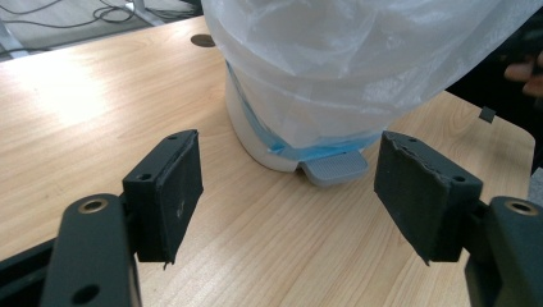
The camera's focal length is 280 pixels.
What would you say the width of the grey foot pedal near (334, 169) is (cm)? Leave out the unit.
3.0
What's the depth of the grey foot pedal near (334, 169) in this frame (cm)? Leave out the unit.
27.9
